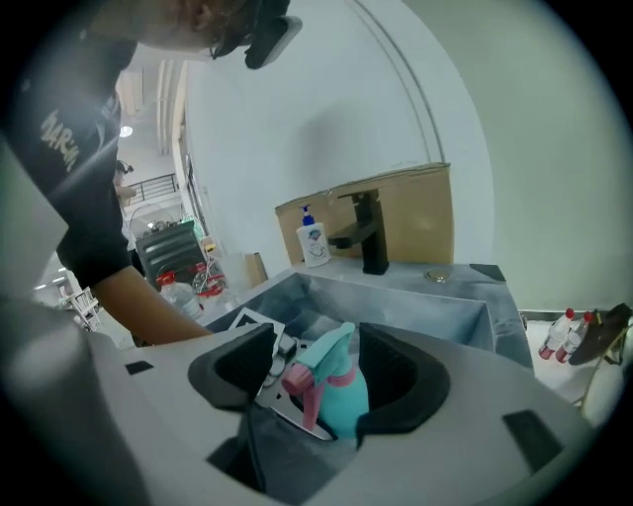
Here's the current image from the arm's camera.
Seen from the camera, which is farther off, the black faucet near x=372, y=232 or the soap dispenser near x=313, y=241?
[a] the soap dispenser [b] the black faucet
a
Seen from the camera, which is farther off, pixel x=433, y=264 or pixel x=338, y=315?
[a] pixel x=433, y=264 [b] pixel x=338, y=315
b
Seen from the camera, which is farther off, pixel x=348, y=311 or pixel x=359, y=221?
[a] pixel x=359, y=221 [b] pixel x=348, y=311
b
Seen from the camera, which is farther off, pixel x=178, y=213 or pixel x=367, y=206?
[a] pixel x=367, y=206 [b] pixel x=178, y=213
b
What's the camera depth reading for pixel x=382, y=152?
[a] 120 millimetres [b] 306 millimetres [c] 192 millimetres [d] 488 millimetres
b
